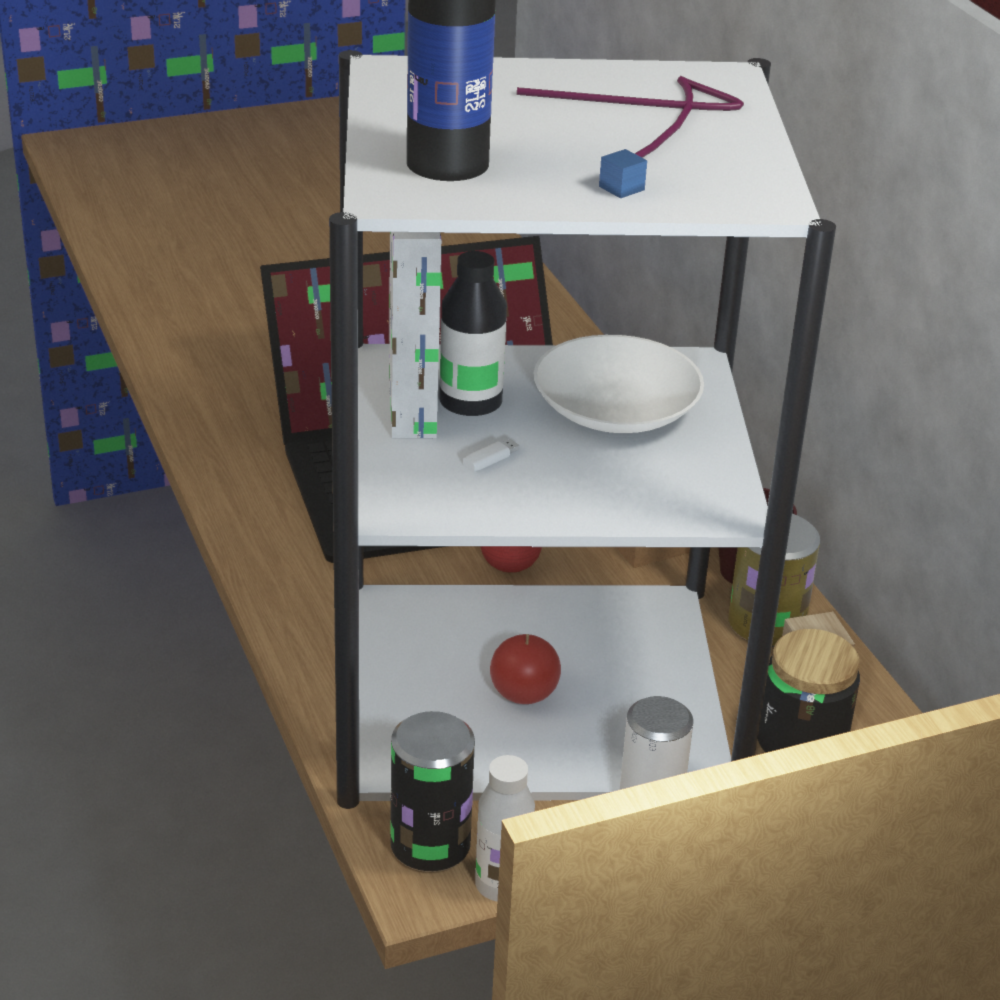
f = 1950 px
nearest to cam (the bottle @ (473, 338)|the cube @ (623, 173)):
the cube
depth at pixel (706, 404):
1.66 m
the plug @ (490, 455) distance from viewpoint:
1.57 m
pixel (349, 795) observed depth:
1.63 m
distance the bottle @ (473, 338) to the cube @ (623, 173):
0.27 m
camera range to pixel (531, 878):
1.14 m
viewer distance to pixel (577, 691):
1.76 m
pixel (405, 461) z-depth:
1.57 m
